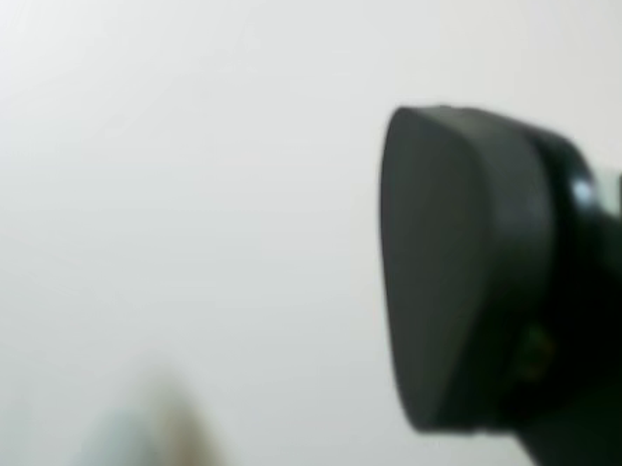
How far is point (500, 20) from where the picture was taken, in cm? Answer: about 25.5 cm
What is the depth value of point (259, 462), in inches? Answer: about 7.3 in
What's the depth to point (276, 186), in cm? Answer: about 20.1 cm
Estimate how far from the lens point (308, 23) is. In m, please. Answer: about 0.216 m
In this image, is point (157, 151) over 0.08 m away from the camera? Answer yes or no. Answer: yes
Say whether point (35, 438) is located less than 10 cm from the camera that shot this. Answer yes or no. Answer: no
